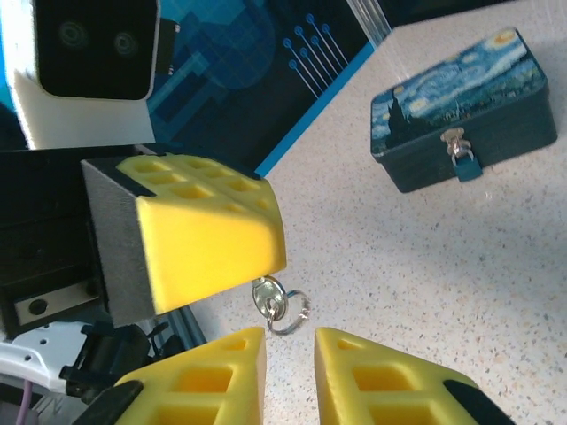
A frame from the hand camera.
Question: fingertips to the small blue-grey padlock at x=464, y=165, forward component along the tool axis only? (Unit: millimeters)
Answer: 291 mm or so.

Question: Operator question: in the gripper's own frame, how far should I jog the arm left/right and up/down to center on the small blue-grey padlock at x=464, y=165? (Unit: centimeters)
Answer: You'd move 19.1 cm right and 4.3 cm down.

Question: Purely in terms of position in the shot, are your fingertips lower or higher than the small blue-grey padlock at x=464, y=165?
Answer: In the shot, the fingertips appear lower than the small blue-grey padlock at x=464, y=165.

